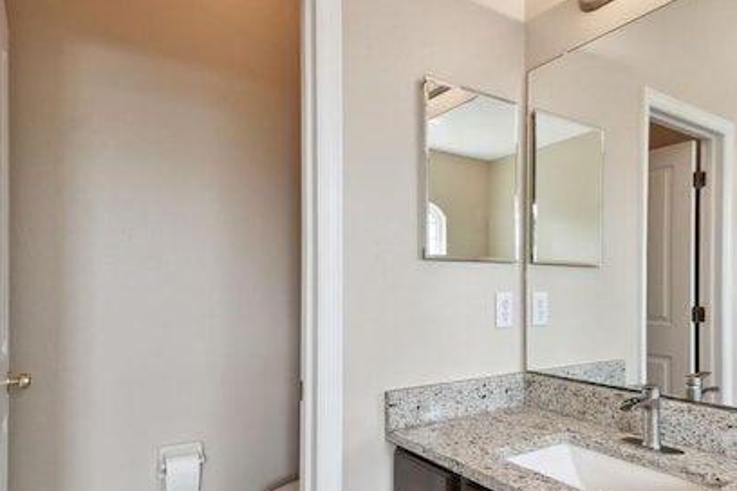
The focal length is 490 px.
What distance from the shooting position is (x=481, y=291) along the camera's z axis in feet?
5.36

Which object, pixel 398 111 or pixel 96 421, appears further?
pixel 96 421

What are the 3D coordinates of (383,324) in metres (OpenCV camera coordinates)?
(0.05, 0.24, 1.45)

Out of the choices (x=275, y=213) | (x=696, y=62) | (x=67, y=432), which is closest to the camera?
(x=696, y=62)

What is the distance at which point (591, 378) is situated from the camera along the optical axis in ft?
5.03

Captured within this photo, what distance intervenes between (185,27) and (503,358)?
6.40ft

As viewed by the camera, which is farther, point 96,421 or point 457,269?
point 96,421

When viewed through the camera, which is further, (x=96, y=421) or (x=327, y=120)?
(x=96, y=421)

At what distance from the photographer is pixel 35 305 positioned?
198cm

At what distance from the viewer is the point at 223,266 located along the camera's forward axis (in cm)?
234

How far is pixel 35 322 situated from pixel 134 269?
38 cm

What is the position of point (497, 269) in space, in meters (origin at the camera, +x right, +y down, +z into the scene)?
(0.46, 0.09, 1.67)

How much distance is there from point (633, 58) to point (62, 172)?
2.06 m

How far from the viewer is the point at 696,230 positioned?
4.40ft

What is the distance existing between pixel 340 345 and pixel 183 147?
136 cm

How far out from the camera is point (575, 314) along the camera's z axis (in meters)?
1.65

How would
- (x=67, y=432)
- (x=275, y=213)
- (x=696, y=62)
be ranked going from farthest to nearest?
(x=275, y=213) > (x=67, y=432) > (x=696, y=62)

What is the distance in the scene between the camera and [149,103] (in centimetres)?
224

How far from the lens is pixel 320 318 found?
135 cm

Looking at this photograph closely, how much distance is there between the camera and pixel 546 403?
1.57 meters

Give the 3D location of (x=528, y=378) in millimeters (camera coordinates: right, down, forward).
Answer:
(570, 473, 1655)

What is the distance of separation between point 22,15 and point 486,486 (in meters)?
2.27

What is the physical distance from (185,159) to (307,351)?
1.28m
